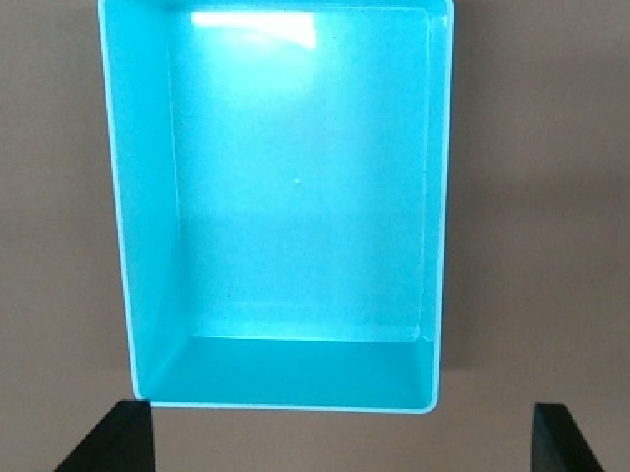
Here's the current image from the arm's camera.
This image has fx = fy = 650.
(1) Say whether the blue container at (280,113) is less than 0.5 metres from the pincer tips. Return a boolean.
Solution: true
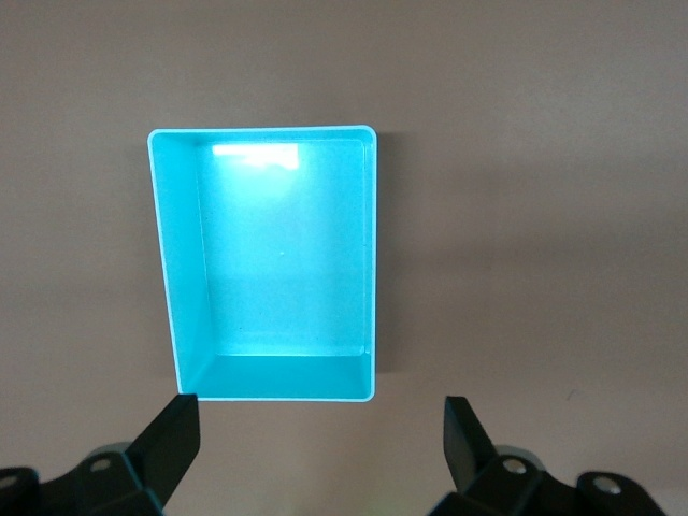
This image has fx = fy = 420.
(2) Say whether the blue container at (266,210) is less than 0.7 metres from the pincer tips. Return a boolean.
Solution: true
